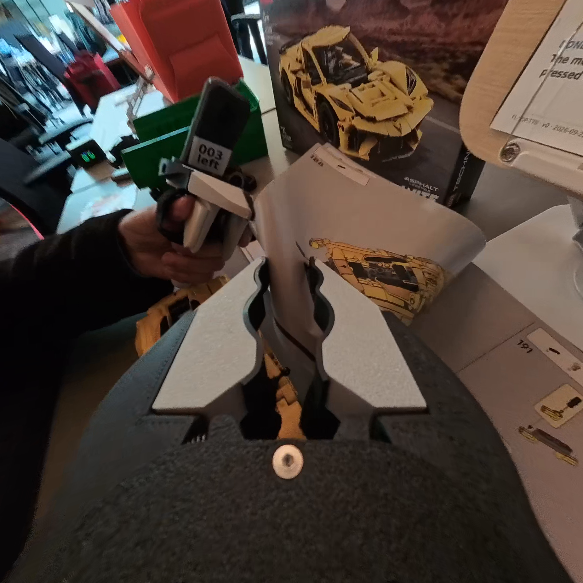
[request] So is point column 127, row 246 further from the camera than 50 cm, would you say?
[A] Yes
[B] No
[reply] [B] No
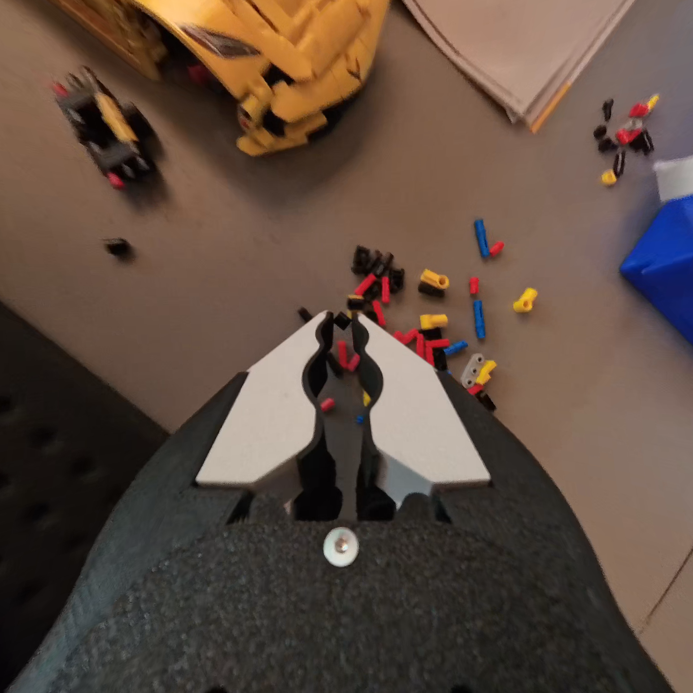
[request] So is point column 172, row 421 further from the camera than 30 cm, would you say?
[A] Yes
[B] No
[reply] [B] No
